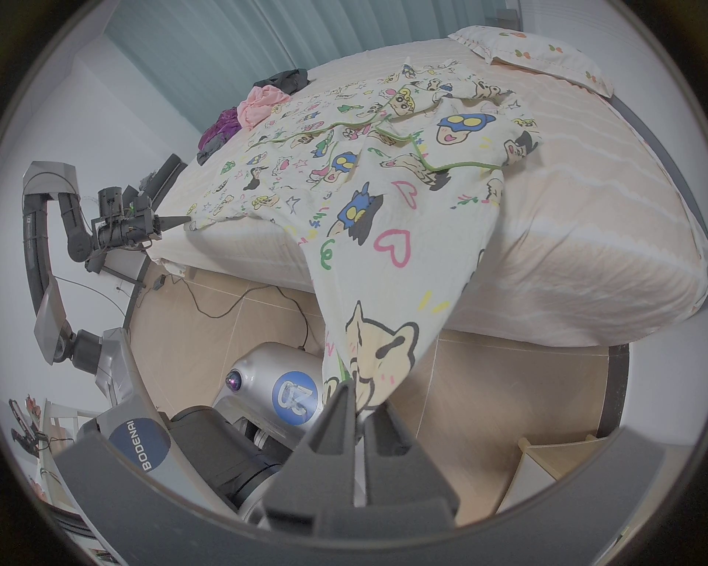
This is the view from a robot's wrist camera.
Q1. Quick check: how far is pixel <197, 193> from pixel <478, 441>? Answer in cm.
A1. 101.8 cm

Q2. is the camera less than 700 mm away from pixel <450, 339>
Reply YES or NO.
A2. YES

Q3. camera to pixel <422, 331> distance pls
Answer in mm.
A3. 67 mm

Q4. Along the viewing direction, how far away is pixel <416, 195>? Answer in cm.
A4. 11.2 cm

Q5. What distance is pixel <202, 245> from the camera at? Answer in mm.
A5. 370 mm

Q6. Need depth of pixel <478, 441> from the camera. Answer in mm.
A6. 348 mm

